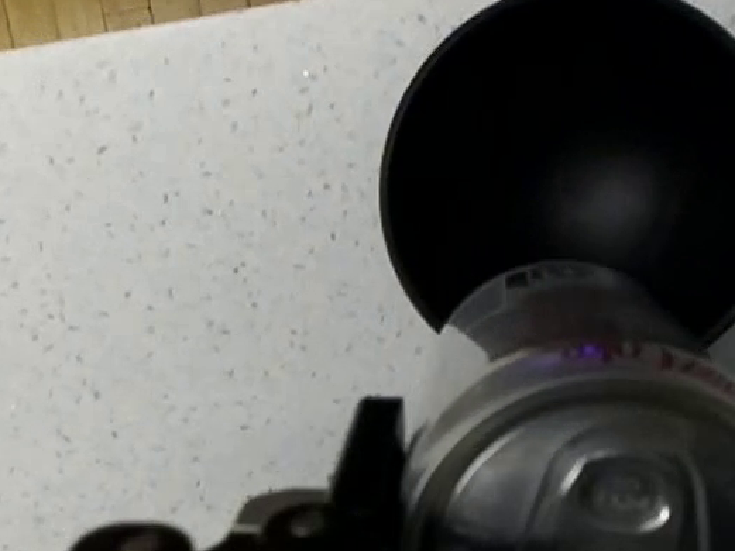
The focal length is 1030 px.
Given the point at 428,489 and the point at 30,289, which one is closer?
the point at 428,489

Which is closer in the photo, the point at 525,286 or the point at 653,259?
the point at 525,286

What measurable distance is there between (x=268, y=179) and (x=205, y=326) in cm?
6.0

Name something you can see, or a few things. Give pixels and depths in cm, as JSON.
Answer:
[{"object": "bowl", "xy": [579, 123], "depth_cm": 35.4}]

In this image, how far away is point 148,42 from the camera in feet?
1.249

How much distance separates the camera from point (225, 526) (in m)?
0.398

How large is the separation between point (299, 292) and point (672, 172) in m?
0.139

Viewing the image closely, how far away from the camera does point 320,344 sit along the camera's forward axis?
387 mm

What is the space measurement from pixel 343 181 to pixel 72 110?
102 mm

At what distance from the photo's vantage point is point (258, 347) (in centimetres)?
38.9

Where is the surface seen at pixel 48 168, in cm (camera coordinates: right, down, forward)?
(-11.8, -3.9, 38.9)

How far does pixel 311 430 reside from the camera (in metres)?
0.391

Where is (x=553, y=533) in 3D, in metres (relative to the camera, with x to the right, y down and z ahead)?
(0.024, 0.034, 0.133)

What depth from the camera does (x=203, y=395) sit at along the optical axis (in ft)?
1.289

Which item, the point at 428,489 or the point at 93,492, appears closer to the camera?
the point at 428,489

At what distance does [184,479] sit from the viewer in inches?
15.66

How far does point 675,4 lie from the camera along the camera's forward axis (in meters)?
0.304
